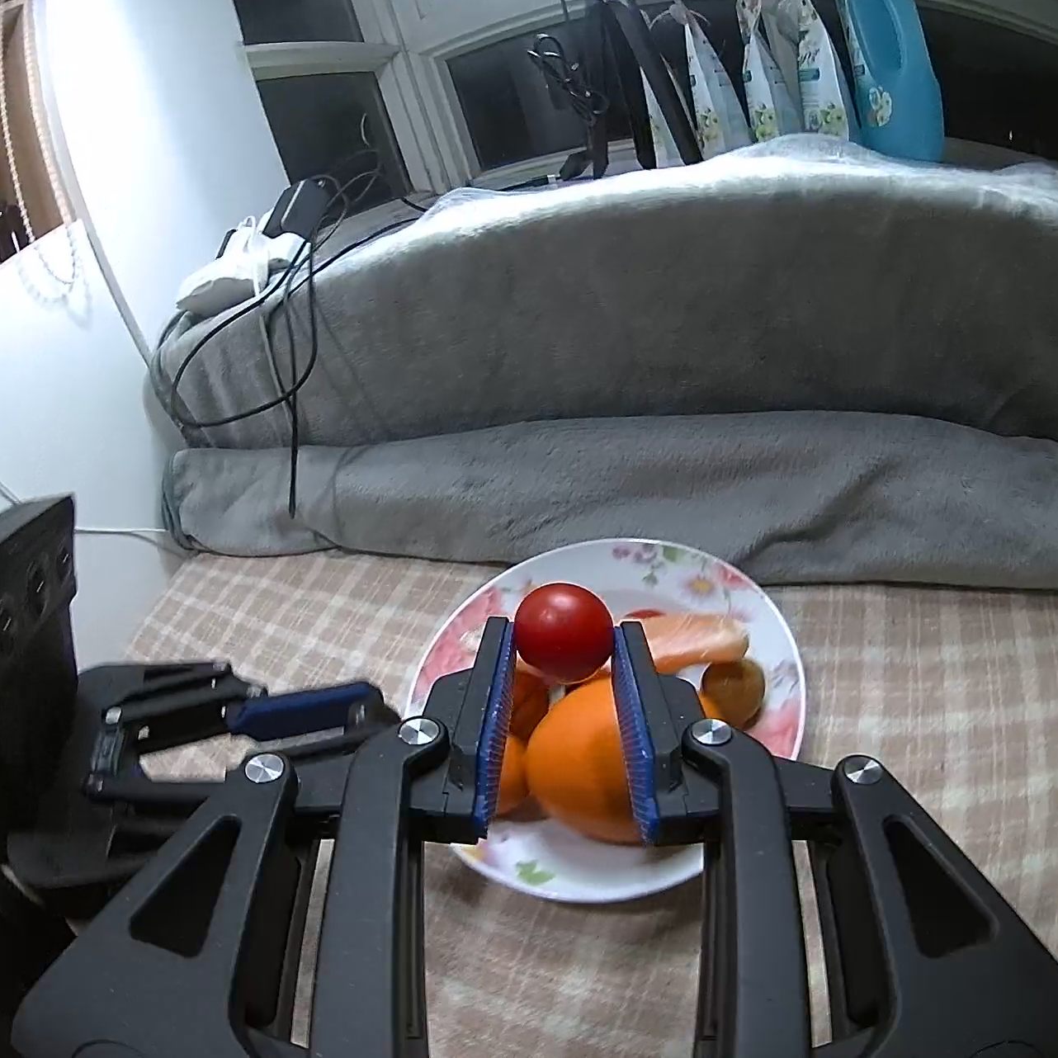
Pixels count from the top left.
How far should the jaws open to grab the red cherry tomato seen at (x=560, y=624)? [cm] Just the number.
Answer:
2.4
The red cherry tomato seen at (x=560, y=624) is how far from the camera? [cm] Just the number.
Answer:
11.1
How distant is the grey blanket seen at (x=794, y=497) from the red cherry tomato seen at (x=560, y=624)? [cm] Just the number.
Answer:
17.6
